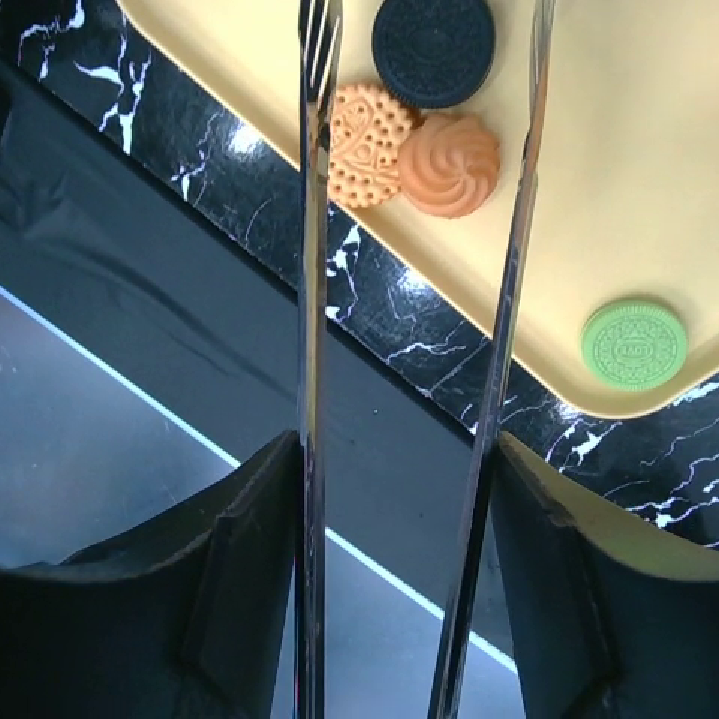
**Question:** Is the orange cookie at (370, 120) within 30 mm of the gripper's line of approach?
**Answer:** Yes

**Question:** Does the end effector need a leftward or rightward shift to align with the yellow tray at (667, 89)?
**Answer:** My answer: right.

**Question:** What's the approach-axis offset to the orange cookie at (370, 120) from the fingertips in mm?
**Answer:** Approximately 142 mm.

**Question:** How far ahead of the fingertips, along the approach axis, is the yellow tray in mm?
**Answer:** The yellow tray: 133 mm.

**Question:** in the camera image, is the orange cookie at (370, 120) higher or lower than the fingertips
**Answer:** The orange cookie at (370, 120) is higher in the camera image.

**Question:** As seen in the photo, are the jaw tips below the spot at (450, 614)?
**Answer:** No.

